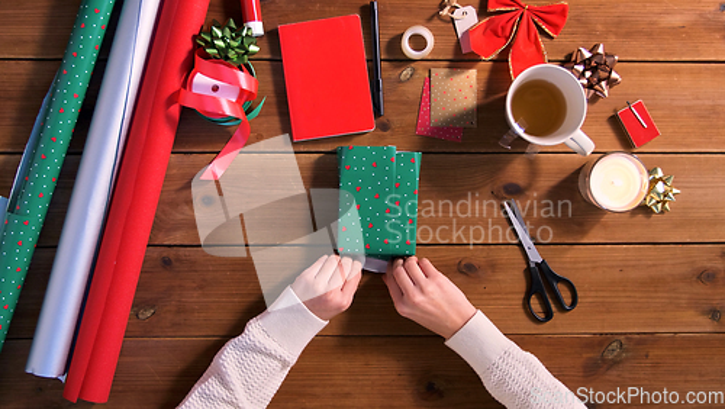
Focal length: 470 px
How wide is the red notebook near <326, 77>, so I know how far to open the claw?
About 13.0 centimetres
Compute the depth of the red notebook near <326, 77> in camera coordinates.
About 76.5 centimetres
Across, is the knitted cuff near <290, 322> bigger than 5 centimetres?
Yes
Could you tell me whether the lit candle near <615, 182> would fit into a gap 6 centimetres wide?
No
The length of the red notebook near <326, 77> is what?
About 18.6 centimetres
